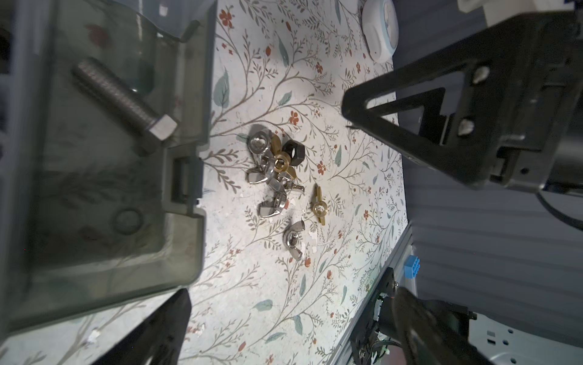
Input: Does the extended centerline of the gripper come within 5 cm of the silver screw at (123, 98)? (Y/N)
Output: N
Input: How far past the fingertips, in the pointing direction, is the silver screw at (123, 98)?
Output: 6.0 cm
